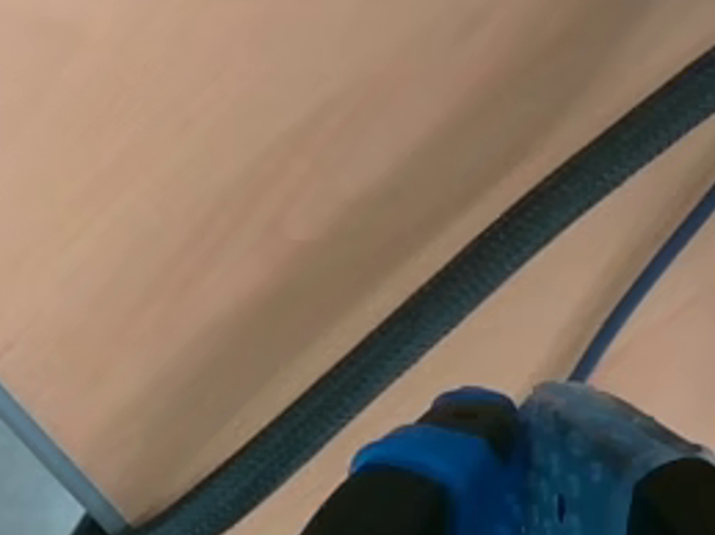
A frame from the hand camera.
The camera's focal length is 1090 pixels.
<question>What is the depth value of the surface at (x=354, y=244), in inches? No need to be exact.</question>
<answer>12 in from the camera.</answer>
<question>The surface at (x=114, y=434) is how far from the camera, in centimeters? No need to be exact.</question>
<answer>32 cm.</answer>
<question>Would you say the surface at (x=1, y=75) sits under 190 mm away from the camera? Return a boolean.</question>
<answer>False</answer>
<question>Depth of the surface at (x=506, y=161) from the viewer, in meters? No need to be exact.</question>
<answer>The surface at (x=506, y=161) sits about 0.32 m away.</answer>
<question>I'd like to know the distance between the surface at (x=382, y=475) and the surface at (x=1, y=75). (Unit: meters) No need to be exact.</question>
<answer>Approximately 0.23 m.</answer>
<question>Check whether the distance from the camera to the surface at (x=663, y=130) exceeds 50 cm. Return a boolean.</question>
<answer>False</answer>
